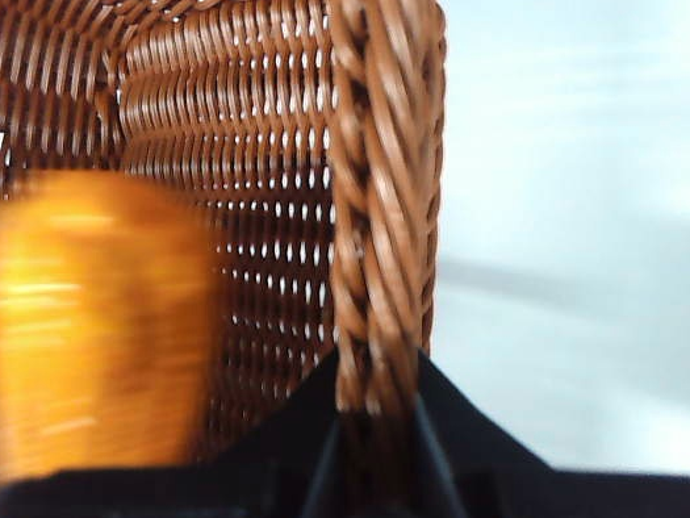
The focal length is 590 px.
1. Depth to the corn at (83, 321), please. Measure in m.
The depth is 0.152 m.
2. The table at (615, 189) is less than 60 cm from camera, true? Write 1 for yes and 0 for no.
1
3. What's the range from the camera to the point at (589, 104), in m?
That's 0.252 m.
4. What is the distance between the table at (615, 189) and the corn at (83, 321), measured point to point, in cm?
Roughly 20.2 cm.
